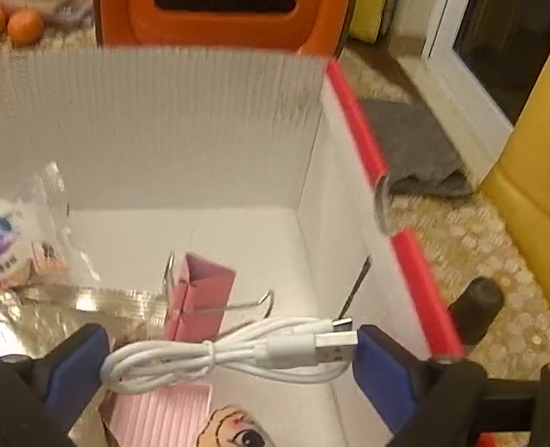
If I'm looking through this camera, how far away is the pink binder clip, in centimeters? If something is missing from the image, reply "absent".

Looks like 23 cm.

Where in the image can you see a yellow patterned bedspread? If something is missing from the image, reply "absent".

absent

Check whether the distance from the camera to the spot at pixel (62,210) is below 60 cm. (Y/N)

Y

